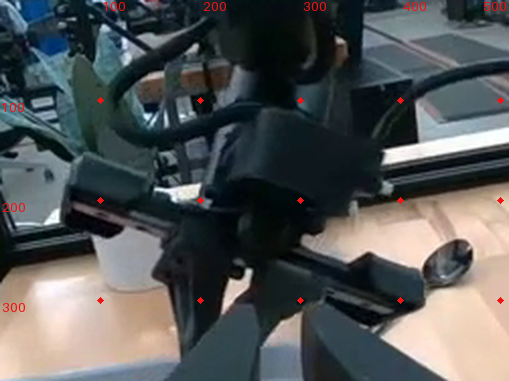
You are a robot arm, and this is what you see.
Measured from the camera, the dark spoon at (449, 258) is 0.57 m away.
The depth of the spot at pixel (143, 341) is 0.55 m.
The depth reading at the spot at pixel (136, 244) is 0.62 m.
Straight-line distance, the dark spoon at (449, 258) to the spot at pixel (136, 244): 0.28 m.
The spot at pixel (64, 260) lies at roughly 0.76 m from the camera.
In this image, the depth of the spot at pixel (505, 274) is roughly 0.55 m.
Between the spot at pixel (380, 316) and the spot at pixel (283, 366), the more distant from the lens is the spot at pixel (283, 366).
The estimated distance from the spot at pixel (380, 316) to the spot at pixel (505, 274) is 0.25 m.
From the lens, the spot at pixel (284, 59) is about 0.33 m away.
